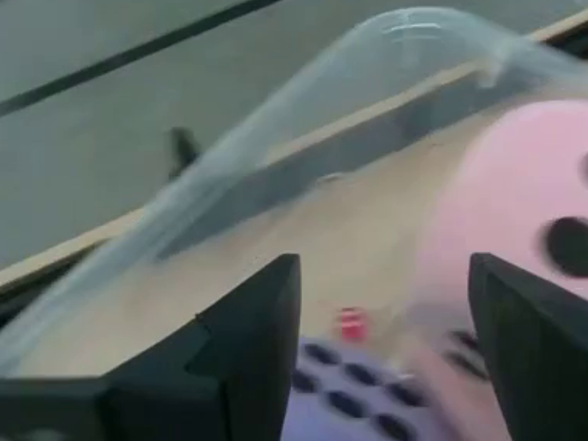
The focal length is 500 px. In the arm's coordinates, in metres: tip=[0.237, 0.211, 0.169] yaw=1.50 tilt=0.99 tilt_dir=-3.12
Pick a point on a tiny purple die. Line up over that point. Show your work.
Tiny purple die: pixel (361, 412)
Going straight down, the gripper lands at: (408, 400)
Gap right in the picture ≈ -0.017 m
Gap up in the picture ≈ -0.007 m
Picture right, in the arm's axes = (cos(yaw), sin(yaw)) = (cos(1.50), sin(1.50)) = (0.071, 0.997)
Picture up, in the arm's axes = (-sin(yaw), cos(yaw)) = (-0.997, 0.071)
Move = gap right × picture right + gap up × picture up = -0.017 × (0.071, 0.997) + (-0.007) × (-0.997, 0.071) = (0.006, -0.017) m
Target = tip + move = (0.237, 0.211) + (0.006, -0.017) = (0.243, 0.194) m
Length of the move = √(0.006² + (-0.017)²) = 0.018 m
Lined up to begin with (within 0.02 m)? 0.018 < 0.02, so yes
